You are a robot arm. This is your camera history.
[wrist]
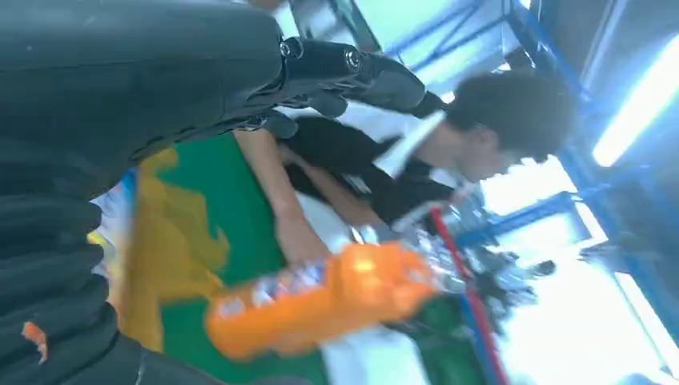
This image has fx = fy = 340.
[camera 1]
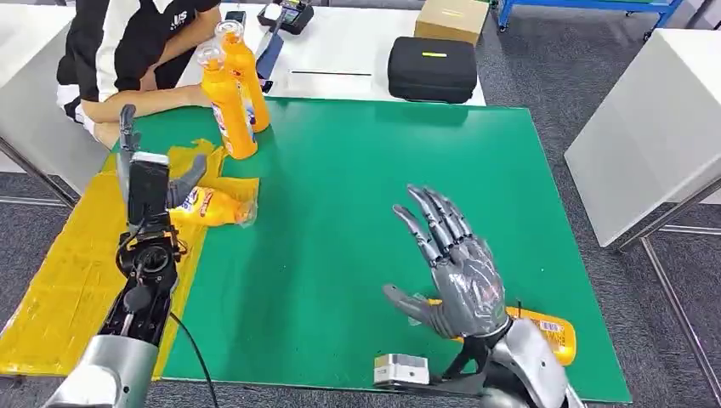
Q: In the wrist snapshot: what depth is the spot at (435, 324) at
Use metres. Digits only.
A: 2.08
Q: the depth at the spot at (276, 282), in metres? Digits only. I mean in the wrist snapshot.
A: 0.44
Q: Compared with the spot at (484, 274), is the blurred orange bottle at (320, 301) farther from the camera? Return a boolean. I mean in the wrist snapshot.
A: False
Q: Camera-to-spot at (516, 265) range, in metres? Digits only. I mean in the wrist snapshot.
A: 3.01
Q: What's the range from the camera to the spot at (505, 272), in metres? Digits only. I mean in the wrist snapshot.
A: 3.01
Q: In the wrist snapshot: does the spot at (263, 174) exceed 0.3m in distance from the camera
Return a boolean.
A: True
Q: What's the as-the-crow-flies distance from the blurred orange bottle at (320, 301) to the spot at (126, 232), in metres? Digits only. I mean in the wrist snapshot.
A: 0.23
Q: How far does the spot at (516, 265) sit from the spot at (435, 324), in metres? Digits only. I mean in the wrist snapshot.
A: 1.35
